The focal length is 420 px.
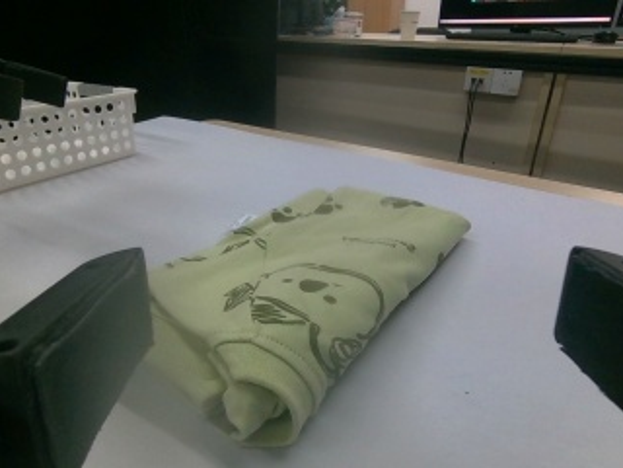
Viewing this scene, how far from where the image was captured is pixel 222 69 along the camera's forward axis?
4.306 feet

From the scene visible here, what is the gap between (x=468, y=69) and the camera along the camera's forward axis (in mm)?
1359

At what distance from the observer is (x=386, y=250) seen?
9.59 inches

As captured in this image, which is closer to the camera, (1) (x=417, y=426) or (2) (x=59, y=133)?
(1) (x=417, y=426)

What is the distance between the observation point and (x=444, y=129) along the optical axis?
1.49 m

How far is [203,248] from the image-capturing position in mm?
305

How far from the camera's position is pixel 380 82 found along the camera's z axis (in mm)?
1555

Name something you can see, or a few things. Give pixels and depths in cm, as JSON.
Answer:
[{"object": "cloth", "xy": [312, 293], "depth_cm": 19.8}]

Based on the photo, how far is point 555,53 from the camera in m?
1.21

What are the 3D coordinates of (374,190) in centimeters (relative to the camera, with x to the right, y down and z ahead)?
(6.0, -4.1, 40.1)

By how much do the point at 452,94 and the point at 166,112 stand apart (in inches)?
36.43

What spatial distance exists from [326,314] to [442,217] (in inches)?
5.94

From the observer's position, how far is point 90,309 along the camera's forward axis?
0.07 metres

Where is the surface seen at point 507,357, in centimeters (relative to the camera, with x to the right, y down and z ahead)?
(9.7, 6.2, 20.9)

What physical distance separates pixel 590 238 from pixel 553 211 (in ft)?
0.15

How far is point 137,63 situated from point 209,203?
2.831 ft

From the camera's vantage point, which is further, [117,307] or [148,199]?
[148,199]

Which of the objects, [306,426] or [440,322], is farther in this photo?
[440,322]
